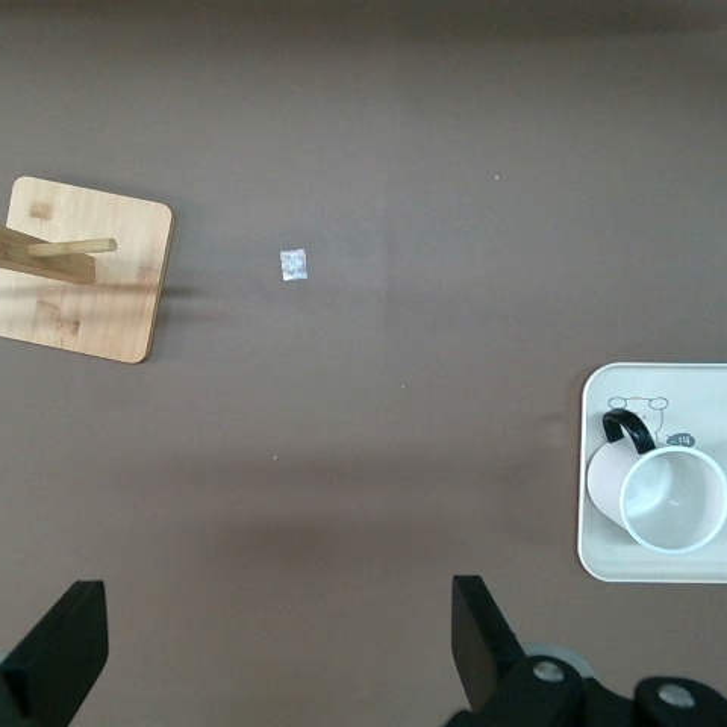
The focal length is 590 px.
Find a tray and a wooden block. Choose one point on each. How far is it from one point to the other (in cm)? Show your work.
Tray: at (714, 408), depth ≈ 57.8 cm
Wooden block: at (105, 318), depth ≈ 57.9 cm
Offset across the image ≈ 61.0 cm
Depth offset = 57.9 - 57.8 = 0.1 cm
Total distance = sqrt(offset across the image^2 + depth offset^2) = sqrt(61.0^2 + 0.1^2) = 61.0 cm
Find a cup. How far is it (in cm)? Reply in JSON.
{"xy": [667, 492], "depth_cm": 58.4}
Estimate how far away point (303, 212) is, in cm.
57.8
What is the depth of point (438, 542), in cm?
59.0
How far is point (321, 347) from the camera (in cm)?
58.4
